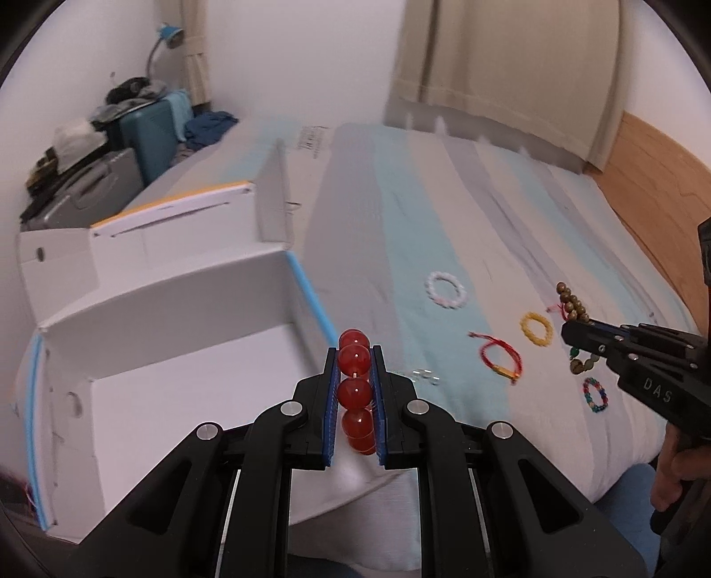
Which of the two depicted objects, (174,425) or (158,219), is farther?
(158,219)

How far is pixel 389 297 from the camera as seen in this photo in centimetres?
40.2

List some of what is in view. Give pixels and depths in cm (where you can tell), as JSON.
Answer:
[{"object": "open white cardboard box", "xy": [177, 355], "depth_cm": 29.2}, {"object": "red bead bracelet", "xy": [353, 391]}]

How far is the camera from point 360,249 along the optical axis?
0.480m

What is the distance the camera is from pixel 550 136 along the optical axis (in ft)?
2.974

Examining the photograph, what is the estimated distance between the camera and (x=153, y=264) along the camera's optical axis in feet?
1.279

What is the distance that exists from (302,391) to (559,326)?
48.9cm

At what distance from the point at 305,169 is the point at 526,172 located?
0.933 meters

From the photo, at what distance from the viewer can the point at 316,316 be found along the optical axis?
222 mm

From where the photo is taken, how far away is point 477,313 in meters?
0.394

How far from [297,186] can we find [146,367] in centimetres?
54.5

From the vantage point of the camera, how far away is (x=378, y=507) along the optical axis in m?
0.210

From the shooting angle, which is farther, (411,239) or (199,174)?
(199,174)

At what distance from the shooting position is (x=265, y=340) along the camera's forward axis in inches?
12.99

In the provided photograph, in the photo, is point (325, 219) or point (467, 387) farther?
point (325, 219)

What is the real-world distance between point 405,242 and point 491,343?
250 mm

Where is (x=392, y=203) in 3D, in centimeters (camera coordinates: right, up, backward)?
(9.1, 21.0, -61.7)

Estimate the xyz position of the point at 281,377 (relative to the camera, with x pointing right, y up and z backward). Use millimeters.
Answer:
(-83, -99, -298)
